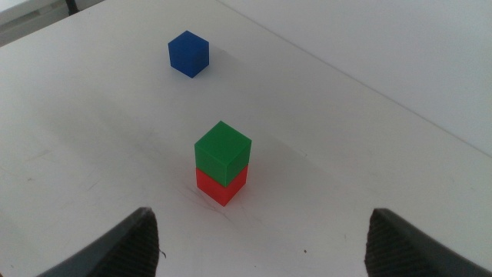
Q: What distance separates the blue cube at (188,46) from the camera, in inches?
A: 23.3 in
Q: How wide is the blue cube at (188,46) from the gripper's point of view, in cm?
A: 7.9 cm
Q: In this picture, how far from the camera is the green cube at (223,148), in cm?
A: 40.4 cm
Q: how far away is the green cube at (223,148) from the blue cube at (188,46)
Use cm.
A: 26.1 cm
